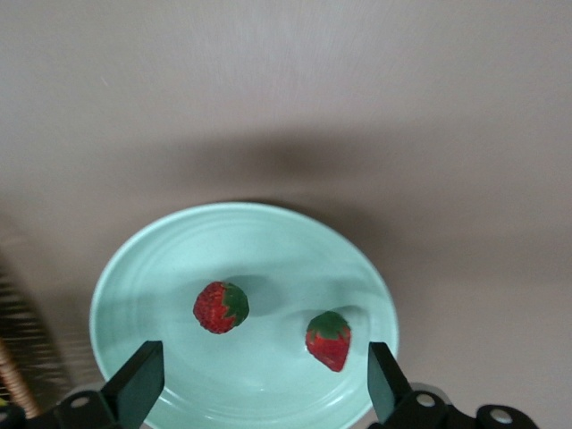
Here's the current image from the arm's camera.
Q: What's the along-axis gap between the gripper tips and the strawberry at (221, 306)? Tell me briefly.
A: The strawberry at (221, 306) is 44 mm ahead.
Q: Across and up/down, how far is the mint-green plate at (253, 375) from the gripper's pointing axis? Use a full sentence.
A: Move the gripper 16 mm to the left and 63 mm down.
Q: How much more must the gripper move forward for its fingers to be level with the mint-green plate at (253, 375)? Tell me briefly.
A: 87 mm or so.
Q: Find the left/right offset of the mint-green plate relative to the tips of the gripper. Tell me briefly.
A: Something like 16 mm to the left.
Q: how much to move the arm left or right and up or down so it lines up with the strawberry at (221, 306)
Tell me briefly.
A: 30 mm to the left and 6 mm up, roughly.
